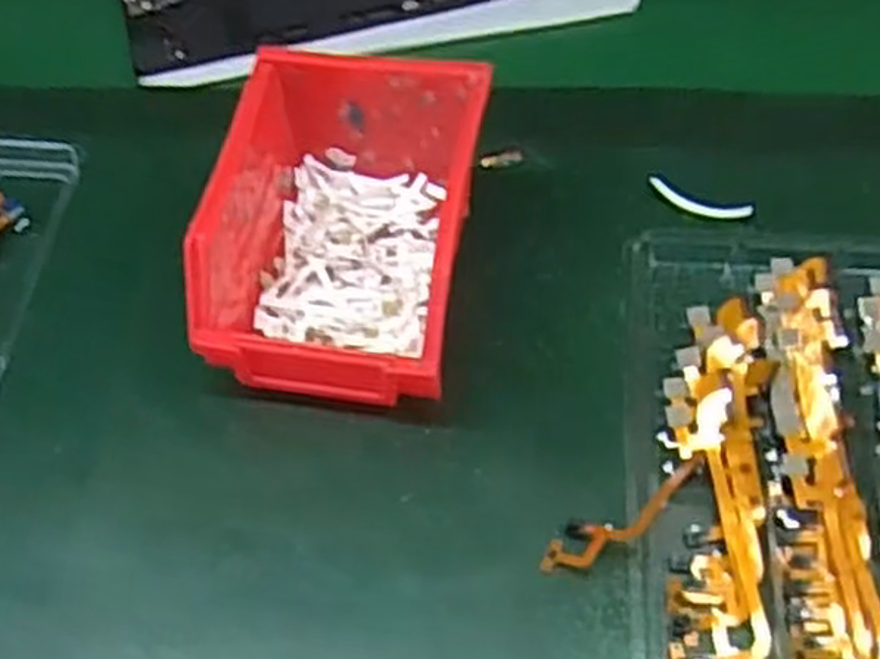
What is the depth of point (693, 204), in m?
0.47
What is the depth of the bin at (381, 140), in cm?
44.0
